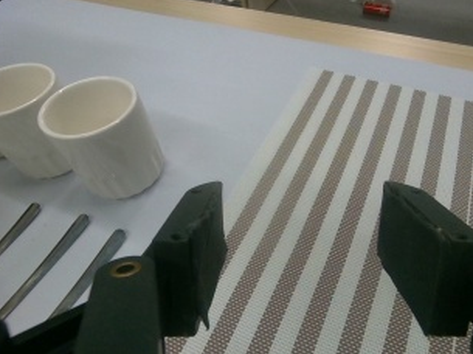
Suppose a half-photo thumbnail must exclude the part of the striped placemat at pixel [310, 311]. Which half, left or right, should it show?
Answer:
Left.
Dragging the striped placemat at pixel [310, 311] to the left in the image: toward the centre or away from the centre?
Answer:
Toward the centre.
